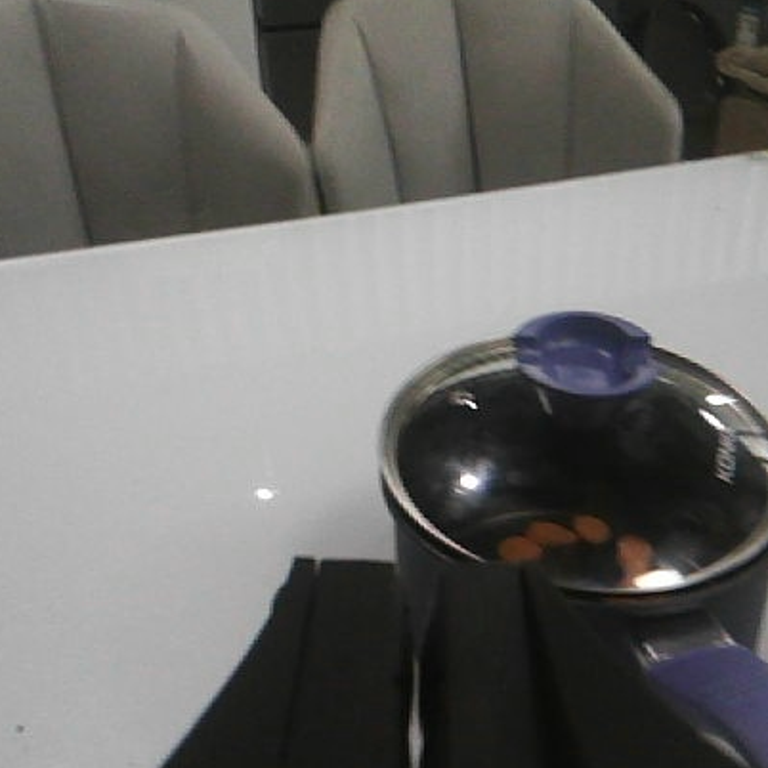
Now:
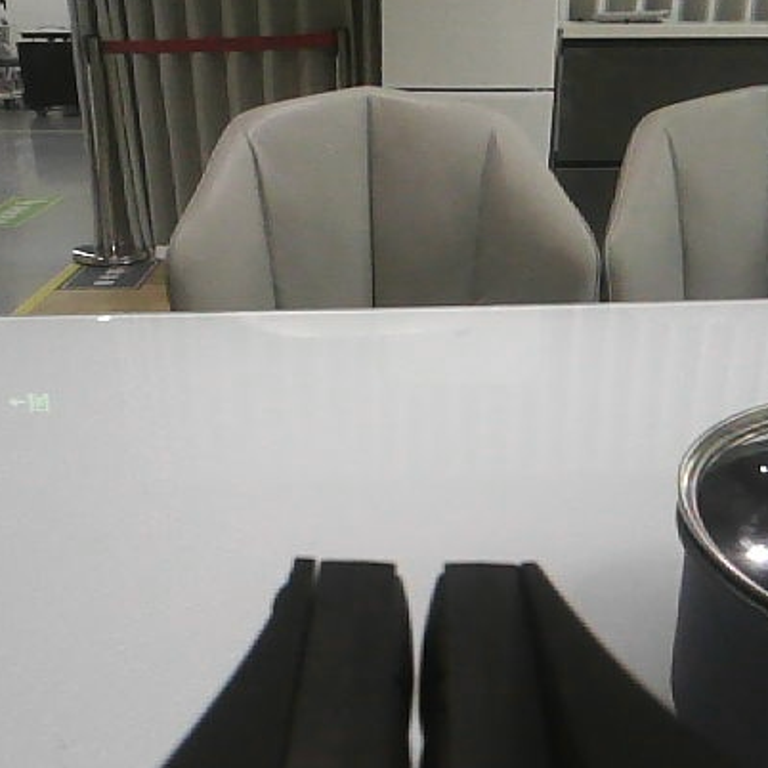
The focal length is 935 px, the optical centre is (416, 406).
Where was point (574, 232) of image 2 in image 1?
[279, 133]
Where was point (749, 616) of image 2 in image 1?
[440, 562]
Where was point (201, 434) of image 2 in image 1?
out of view
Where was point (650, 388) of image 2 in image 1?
[366, 306]
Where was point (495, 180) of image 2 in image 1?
[191, 85]
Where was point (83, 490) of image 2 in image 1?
out of view
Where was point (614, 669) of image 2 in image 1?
on the gripper
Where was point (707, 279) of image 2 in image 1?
[415, 167]
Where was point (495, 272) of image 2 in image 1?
[207, 182]
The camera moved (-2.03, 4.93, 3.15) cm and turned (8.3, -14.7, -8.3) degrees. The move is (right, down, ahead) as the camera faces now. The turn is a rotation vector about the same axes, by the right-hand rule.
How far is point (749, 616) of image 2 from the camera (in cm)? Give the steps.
Same point in image 1: (440, 562)
Lens distortion: small
With the camera's turn undone = (440, 562) rotated by (-8.3, 14.7, 8.3) degrees = (657, 735)
Parallax in y = 735 − 616 = 119 px
Pixels from centre = 735 − 406 = 329 px
Depth = (focal length × move down − pixels from centre × move ahead) ÷ parallax = (935 × 4.93 − 329 × 3.15) ÷ 119 = (4609.55 − 1036.35) ÷ 119 = 3573.2 ÷ 119 = 30.0 cm
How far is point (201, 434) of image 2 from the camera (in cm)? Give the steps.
Same point in image 1: out of view, so can't triangulate
Depth by eye ≈ 61.7 cm
